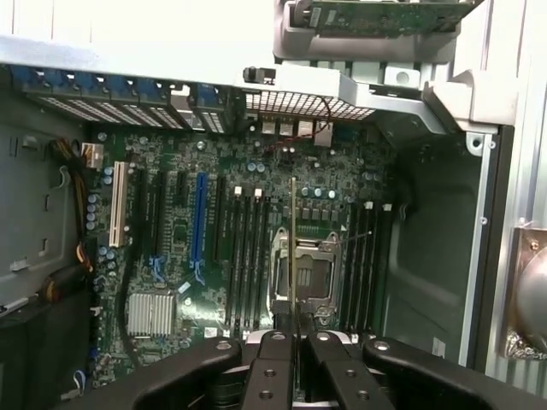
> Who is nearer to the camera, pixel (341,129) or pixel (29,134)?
pixel (29,134)
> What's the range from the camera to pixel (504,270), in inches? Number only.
15.9
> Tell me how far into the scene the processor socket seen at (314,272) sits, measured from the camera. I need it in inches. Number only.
14.3
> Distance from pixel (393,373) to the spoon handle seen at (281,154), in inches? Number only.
not in the image
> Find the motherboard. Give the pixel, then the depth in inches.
(179,248), 14.0 inches
